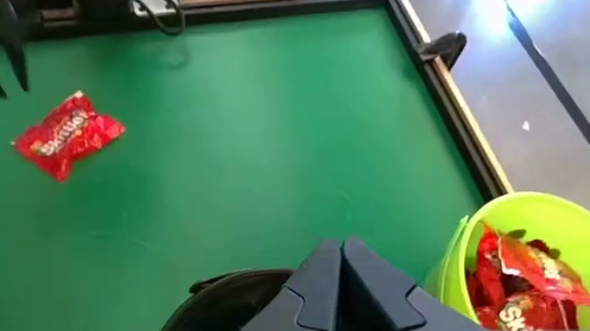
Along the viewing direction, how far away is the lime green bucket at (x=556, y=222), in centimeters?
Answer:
31.4 cm
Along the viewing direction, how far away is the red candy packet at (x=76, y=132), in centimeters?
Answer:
38.5 cm
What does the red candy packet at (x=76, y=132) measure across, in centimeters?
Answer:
7.5 cm
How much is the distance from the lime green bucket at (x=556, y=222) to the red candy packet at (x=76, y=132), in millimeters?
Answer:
451 mm
